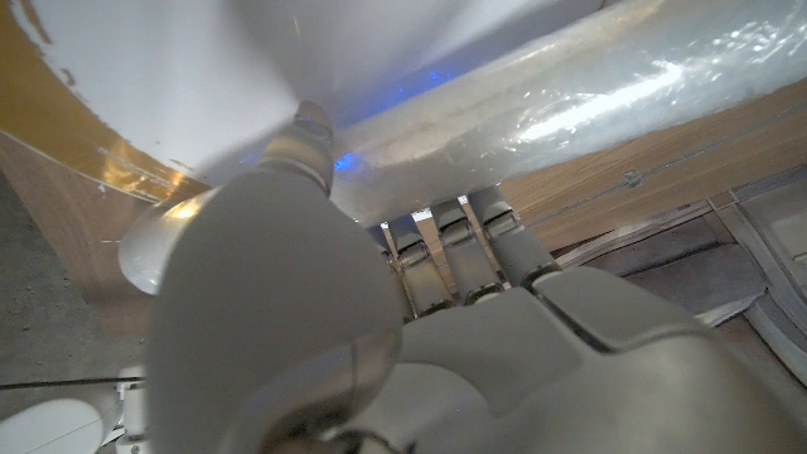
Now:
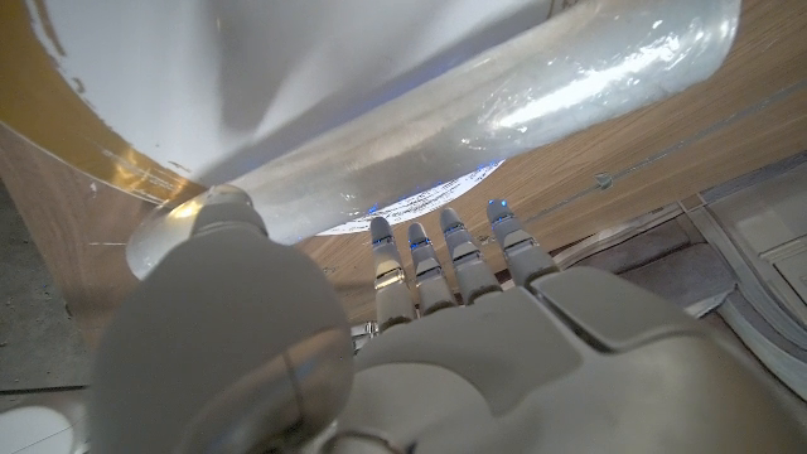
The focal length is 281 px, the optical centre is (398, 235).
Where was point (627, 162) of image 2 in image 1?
[660, 159]
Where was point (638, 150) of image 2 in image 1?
[674, 148]
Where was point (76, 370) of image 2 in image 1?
[95, 353]
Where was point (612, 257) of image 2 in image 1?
[631, 255]
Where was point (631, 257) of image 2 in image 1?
[651, 256]
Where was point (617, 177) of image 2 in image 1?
[647, 174]
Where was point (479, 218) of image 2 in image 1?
hidden
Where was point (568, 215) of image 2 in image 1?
[589, 212]
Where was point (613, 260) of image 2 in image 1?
[632, 258]
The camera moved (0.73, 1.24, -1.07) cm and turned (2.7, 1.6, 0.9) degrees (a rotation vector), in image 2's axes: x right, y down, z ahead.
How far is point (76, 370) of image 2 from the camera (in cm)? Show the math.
Same point in image 1: (95, 353)
Lens distortion: small, but non-square pixels can throw off triangulation
Estimated depth ≈ 54.6 cm
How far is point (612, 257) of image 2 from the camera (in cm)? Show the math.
Same point in image 1: (631, 255)
Lens distortion: small
With the camera's turn undone = (631, 255) rotated by (-2.7, -1.6, -0.9) degrees = (619, 264)
Shift in x = 619 - 612 = 7 px, too small to triangulate
Estimated depth ≈ 54.3 cm
